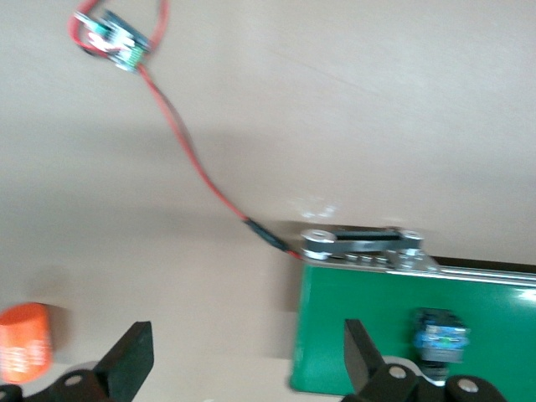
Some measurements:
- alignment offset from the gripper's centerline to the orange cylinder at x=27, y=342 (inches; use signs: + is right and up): [-10.8, -4.6]
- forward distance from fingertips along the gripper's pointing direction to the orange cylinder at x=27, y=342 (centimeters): 20.2
